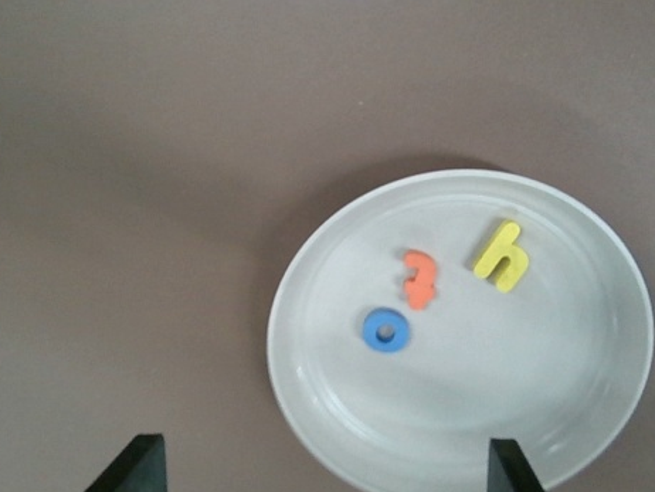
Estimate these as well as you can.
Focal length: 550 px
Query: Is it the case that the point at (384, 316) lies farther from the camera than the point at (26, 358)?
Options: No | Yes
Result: No
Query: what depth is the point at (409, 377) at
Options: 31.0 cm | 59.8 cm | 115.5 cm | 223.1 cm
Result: 31.0 cm
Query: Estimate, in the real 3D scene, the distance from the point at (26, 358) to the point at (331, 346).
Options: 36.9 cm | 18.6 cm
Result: 18.6 cm
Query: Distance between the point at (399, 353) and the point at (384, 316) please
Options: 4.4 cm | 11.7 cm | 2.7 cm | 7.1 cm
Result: 2.7 cm
